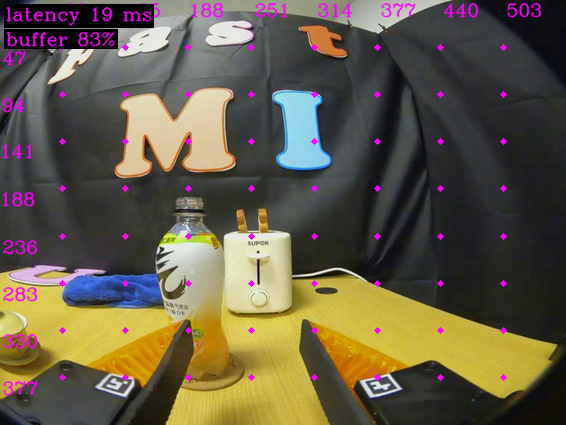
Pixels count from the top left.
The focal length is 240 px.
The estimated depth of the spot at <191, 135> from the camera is 63.2 centimeters.
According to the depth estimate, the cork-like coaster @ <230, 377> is 19.6 centimeters from the camera.
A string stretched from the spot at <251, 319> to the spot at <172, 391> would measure 33.9 centimeters.
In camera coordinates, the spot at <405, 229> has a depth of 73.7 centimeters.
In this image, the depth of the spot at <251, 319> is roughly 38.9 centimeters.
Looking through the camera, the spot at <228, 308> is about 41.3 centimeters away.
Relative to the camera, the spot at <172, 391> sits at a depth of 7.3 centimeters.
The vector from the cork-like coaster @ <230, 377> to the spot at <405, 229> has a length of 72.9 centimeters.
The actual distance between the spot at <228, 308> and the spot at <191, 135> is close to 54.2 centimeters.
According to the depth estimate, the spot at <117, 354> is 7.5 centimeters from the camera.
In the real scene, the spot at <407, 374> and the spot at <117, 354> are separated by 13.2 centimeters, point to point.
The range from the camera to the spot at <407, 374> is 6.5 centimeters.
